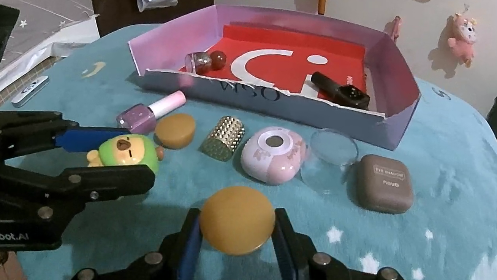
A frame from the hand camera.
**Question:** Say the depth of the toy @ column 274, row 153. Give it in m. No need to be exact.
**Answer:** 0.17 m.

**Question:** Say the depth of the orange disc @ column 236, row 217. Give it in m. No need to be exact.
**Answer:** 0.11 m.

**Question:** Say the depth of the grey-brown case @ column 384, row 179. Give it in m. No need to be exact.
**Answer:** 0.15 m.

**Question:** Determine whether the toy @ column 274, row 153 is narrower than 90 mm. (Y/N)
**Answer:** Y.

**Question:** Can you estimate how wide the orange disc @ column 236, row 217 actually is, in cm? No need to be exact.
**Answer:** 4 cm.

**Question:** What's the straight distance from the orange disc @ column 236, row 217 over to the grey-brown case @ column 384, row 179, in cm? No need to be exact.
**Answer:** 12 cm.

